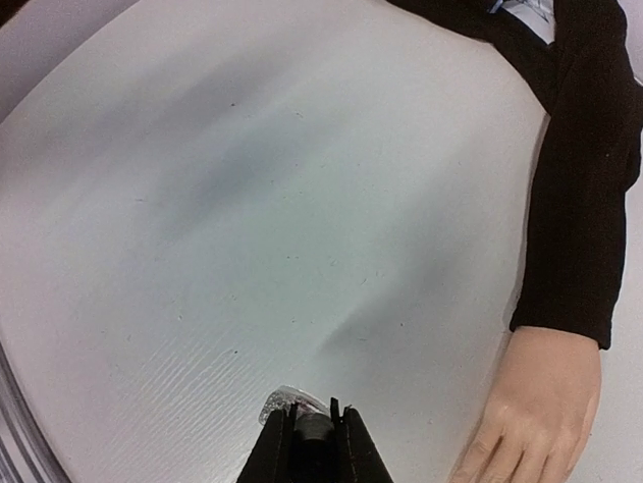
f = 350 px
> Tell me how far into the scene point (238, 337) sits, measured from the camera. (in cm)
approximately 22.4cm
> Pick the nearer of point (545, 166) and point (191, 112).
point (545, 166)
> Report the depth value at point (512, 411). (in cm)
approximately 16.6cm
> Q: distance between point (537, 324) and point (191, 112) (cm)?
approximately 32.7cm
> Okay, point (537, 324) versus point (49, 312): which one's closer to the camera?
point (537, 324)
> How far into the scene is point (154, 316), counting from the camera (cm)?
approximately 23.4cm
